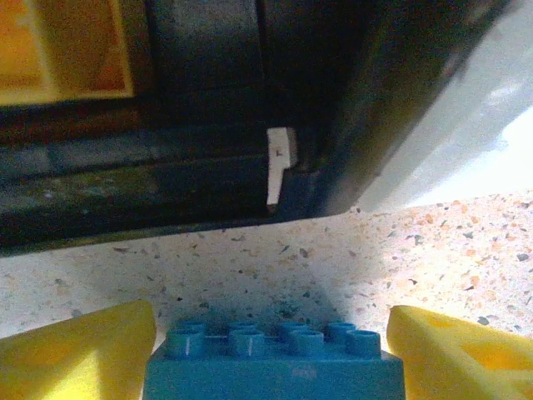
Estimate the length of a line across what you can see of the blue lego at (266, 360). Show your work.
True size ~ 6.1 cm
Opposite edges: (149, 360), (400, 360)
Apparent size = 400 - 149 = 251 px
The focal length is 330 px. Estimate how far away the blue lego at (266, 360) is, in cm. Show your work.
Distance = focal length * true size / apparent size = 330 * 6.1 / 251 = 8.0 cm
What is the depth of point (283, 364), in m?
0.076
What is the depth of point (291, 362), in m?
0.077
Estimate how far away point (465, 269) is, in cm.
10.7
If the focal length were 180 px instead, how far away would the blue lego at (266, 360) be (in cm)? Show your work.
Distance = focal length * true size / apparent size = 180 * 6.1 / 251 = 4.4 cm
